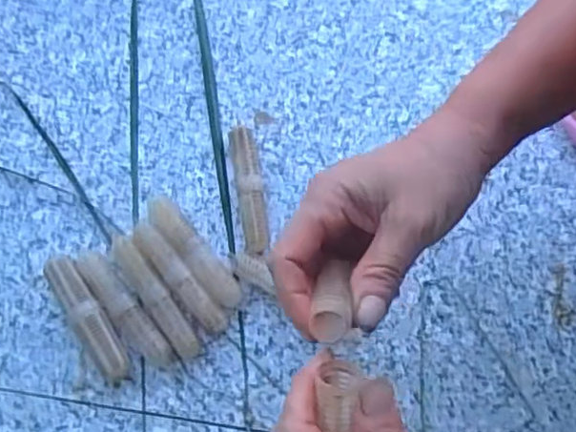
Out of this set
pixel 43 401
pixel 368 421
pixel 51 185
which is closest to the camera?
pixel 368 421

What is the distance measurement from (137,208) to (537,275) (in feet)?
0.949

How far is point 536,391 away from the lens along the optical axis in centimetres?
42.3

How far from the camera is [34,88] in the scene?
1.585 feet

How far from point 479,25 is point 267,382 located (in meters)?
0.326

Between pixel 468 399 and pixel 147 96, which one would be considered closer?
pixel 468 399

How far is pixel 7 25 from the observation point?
0.500m

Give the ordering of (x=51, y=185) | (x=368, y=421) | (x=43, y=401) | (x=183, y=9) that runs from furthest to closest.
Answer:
1. (x=183, y=9)
2. (x=51, y=185)
3. (x=43, y=401)
4. (x=368, y=421)

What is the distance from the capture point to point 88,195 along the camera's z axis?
45.8 centimetres

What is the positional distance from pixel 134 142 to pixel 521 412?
0.331 meters

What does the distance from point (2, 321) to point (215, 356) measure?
0.148 m

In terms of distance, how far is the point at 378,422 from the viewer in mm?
253

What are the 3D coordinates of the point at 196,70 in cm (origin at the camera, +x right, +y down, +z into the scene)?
(-7.0, -11.2, 49.1)

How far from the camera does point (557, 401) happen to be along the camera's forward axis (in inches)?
16.57

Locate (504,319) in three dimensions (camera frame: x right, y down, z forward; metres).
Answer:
(0.151, 0.072, 0.440)

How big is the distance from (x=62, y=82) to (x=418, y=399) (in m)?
0.348

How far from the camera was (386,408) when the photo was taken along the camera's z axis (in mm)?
255

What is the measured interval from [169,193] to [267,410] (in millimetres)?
168

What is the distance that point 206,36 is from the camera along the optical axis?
50.3 cm

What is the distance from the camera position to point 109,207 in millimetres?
456

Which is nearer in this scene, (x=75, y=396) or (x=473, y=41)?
(x=75, y=396)

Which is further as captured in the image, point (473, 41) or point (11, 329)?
point (473, 41)

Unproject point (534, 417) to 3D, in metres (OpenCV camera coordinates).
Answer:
(0.163, 0.133, 0.418)
